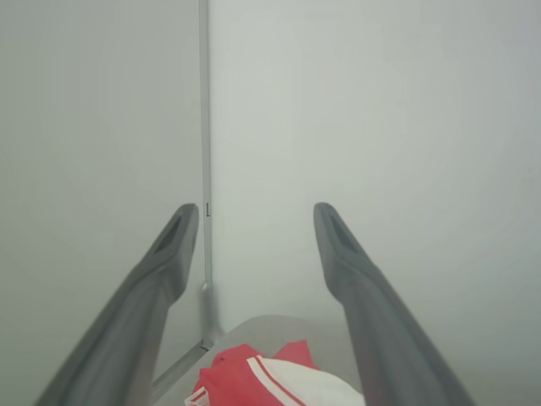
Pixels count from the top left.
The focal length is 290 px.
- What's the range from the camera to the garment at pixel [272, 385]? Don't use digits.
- thirty centimetres
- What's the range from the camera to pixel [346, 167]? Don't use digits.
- sixty-two centimetres
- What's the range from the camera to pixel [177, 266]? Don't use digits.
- eight centimetres
